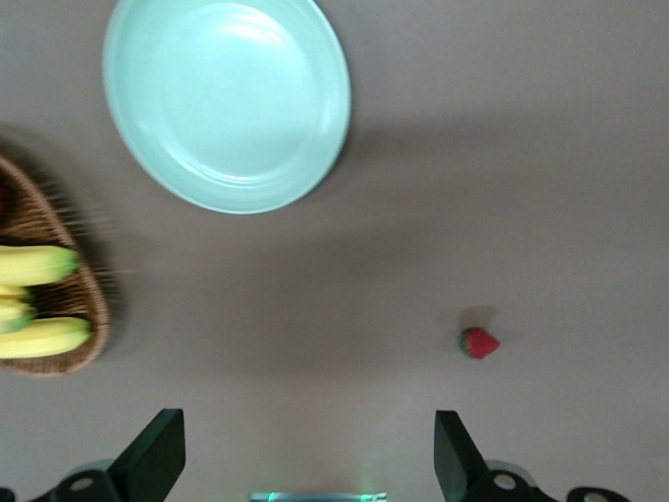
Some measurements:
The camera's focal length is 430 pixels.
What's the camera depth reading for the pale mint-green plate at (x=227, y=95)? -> 36.0 cm, roughly.
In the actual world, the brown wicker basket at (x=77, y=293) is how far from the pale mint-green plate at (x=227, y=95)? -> I'd say 27.5 cm.
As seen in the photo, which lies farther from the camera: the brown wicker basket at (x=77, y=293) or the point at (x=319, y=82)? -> It would be the brown wicker basket at (x=77, y=293).
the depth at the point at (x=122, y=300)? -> Roughly 46.6 cm.
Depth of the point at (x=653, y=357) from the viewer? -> The depth is 44.9 cm.
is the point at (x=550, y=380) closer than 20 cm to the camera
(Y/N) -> N
